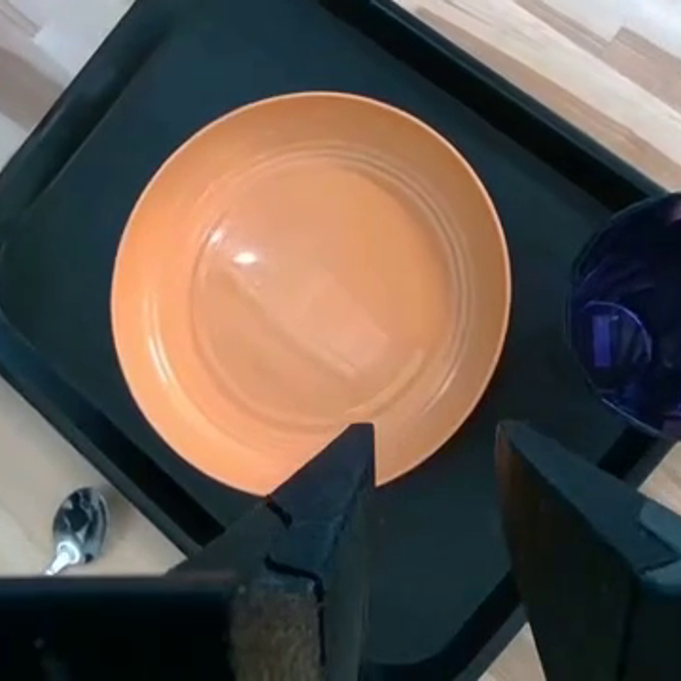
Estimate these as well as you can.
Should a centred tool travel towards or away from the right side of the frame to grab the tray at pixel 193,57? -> Away from.
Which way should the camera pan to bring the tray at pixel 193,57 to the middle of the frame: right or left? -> Left.
